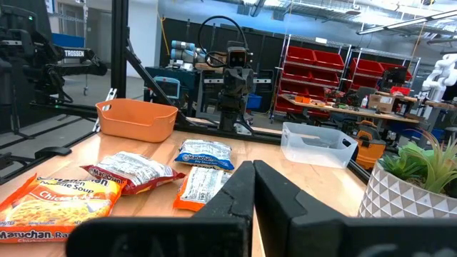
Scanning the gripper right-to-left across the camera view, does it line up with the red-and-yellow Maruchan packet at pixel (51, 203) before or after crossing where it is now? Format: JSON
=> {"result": "after"}
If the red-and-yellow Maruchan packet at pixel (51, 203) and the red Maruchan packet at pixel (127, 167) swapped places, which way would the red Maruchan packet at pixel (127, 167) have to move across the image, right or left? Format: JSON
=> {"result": "left"}
